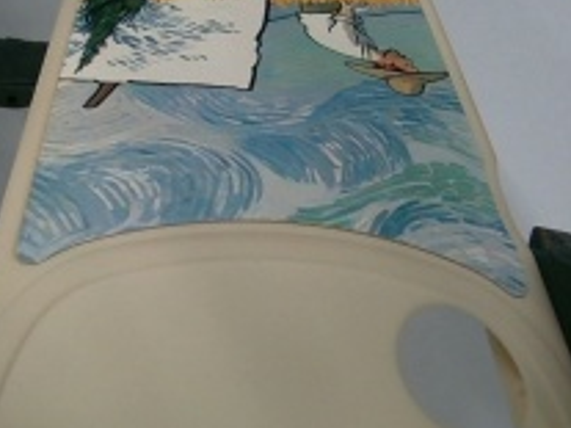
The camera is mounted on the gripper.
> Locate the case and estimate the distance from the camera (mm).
(249, 153), 85mm
